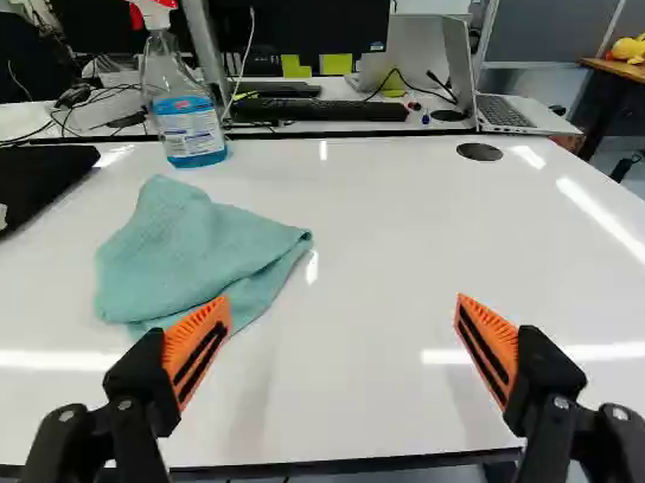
Q: am i right that the green towel at (192, 255) is further from camera than the keyboard at (317, 110)
A. No
B. Yes
A: A. No
Q: Compute the depth of the white table at (447, 231) in camera coordinates.
A. 40.9in
B. 14.3in
C. 24.2in
D. 69.1in
A: B. 14.3in
Q: Could you estimate how far the surface at (71, 95) is from the camera?
A. 6.9in
B. 27.3in
C. 54.4in
D. 13.7in
A: B. 27.3in
Q: Could you check which is nearer to the camera, the surface at (320, 238) or the spray bottle at (183, 94)?
A. the spray bottle at (183, 94)
B. the surface at (320, 238)
A: B. the surface at (320, 238)
Q: distance from camera to the surface at (117, 405)?
A. 4.2in
B. 6.9in
A: A. 4.2in
Q: Depth comparison between the surface at (42, 316) and the surface at (639, 68): which is farther?
A. the surface at (42, 316)
B. the surface at (639, 68)
A: B. the surface at (639, 68)
Q: Tell me: the surface at (543, 47) or the surface at (45, 127), which is nearer the camera?
A. the surface at (543, 47)
B. the surface at (45, 127)
A: B. the surface at (45, 127)
